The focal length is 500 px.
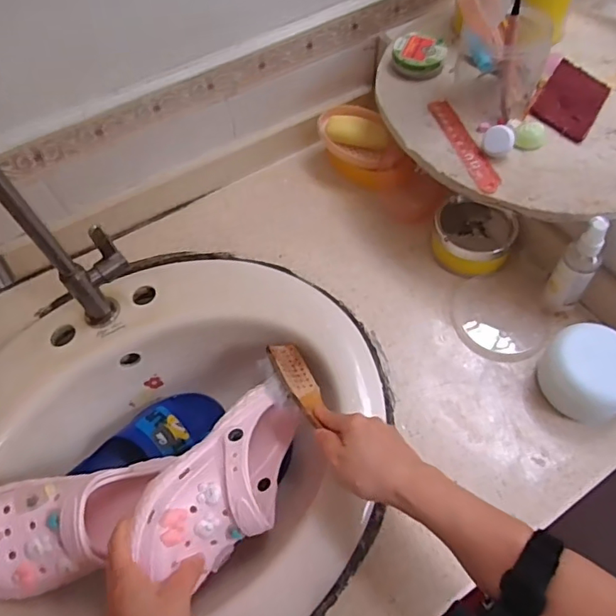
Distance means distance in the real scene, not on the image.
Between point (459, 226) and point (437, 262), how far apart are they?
0.053 meters

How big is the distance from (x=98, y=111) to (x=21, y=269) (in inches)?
9.52

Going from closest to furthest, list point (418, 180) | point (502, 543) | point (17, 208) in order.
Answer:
point (502, 543) → point (17, 208) → point (418, 180)

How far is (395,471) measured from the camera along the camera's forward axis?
0.420m

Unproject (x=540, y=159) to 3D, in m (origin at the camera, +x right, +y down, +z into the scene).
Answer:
(0.258, -0.164, 0.534)

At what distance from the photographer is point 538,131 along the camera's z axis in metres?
0.536

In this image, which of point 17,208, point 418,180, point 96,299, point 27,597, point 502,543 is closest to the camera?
point 502,543

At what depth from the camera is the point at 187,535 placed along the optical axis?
0.481 meters

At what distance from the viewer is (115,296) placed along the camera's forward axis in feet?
2.136

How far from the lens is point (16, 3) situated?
0.549 m

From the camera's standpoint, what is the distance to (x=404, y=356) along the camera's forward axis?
0.583 m

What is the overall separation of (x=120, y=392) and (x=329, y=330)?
0.904ft

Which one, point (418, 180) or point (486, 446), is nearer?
point (486, 446)

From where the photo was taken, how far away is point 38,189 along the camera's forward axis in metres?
0.622

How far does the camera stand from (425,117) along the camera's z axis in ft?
1.911

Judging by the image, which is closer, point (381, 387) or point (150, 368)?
point (381, 387)

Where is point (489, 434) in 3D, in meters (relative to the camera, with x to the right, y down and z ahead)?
(0.189, 0.129, 0.531)

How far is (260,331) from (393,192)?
10.24 inches

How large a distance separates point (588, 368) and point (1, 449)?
62.0cm

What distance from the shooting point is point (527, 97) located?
57.2 centimetres

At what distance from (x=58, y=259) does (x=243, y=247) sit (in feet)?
0.770

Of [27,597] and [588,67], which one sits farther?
[588,67]

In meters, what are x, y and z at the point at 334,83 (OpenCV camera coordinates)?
(0.040, -0.336, 0.723)
